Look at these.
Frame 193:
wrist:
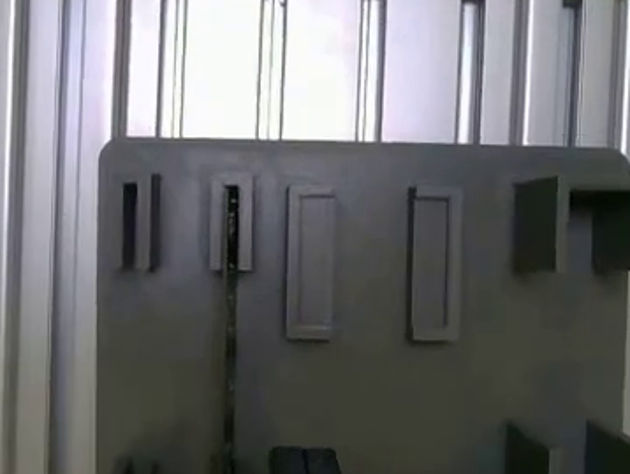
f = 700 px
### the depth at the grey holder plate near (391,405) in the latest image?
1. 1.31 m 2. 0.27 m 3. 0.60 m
2

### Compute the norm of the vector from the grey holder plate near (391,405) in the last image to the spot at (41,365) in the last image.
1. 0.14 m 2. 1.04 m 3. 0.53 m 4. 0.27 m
1

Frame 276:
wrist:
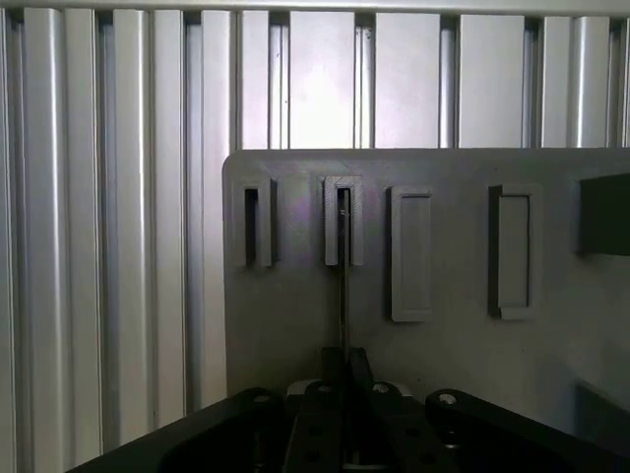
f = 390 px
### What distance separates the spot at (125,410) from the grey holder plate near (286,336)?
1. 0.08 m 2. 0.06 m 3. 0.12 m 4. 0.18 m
1

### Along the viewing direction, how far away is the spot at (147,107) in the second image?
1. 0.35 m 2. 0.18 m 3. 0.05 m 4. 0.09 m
2

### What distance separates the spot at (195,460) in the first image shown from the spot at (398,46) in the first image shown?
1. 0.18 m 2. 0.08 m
1

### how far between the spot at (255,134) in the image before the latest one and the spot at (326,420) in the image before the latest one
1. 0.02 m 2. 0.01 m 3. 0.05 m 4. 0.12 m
4

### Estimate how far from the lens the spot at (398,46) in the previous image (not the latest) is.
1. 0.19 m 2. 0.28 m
2

